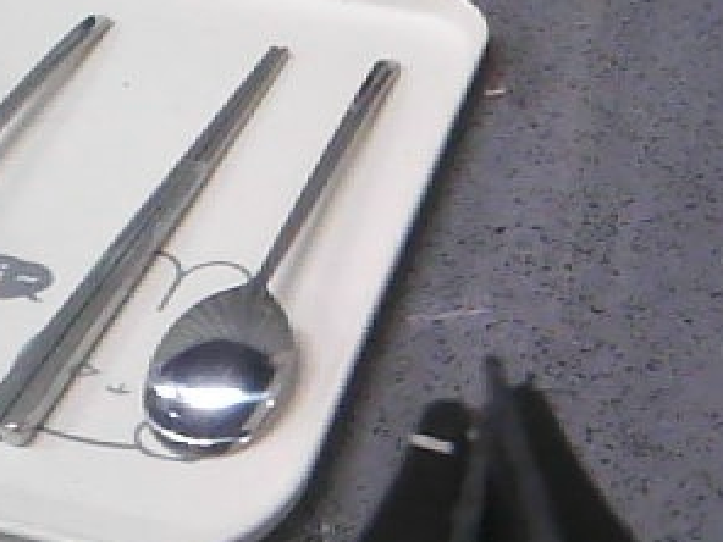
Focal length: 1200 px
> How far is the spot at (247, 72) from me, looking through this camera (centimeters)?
About 43.8 cm from the camera.
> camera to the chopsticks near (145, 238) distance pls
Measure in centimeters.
Depth: 36.7 cm.
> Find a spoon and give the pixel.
(257, 311)
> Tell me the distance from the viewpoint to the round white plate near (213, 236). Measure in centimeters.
There isn't a round white plate in this view.
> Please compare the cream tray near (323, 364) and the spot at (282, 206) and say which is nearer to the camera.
The cream tray near (323, 364).
